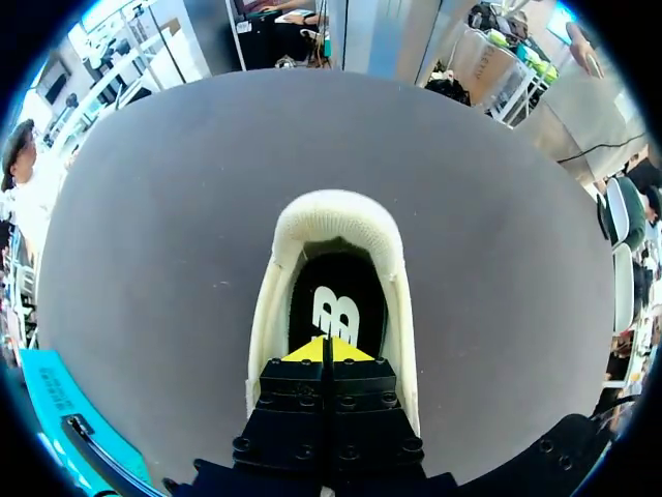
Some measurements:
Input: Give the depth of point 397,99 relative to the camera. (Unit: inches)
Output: ~9 inches.
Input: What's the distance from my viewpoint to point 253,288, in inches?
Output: ~7 inches.
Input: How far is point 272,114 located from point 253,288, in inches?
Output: ~8 inches.
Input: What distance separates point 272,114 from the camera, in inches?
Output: ~9 inches.
